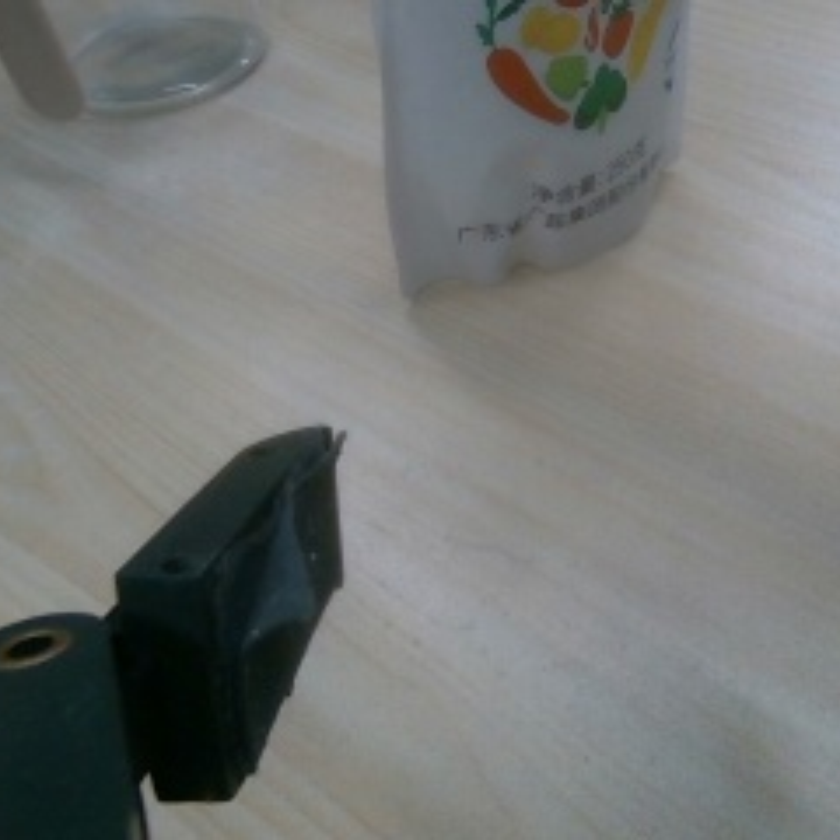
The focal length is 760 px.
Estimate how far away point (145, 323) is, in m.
0.197
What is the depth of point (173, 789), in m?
0.068
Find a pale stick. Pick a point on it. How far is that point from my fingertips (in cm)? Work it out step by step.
Where the fingertips would meet: pixel (587, 464), depth ~ 11.2 cm
Pale stick: pixel (33, 54), depth ~ 22.7 cm
Ahead = object depth - fingertip depth = 22.7 - 11.2 = 11.5 cm
Right of the fingertips ~ -15.7 cm
Down from the fingertips ~ -11.7 cm
Straight-line distance = sqrt(ahead**2 + right**2 + down**2) = sqrt(11.5**2 + (-15.7)**2 + (-11.7)**2) = 22.7 cm
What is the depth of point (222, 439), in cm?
17.3
